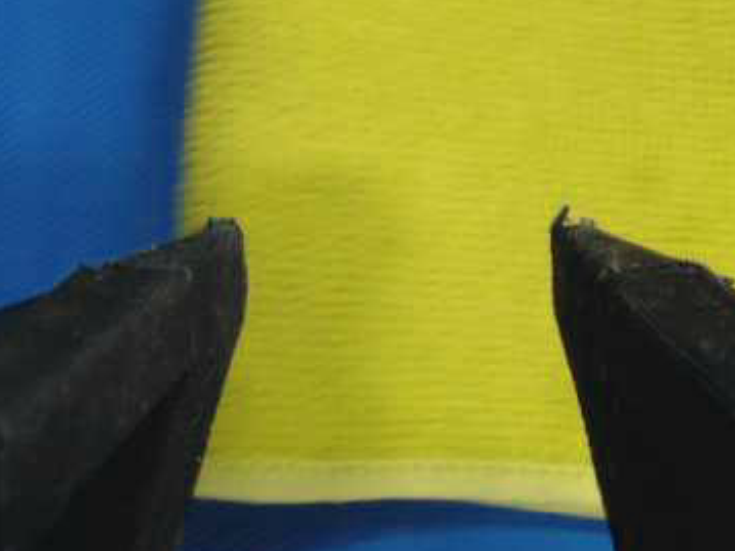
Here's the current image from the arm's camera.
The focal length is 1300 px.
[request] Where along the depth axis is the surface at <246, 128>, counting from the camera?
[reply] 19.9cm
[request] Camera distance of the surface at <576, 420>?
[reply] 20.0cm
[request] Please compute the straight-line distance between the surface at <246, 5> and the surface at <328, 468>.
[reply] 7.2cm
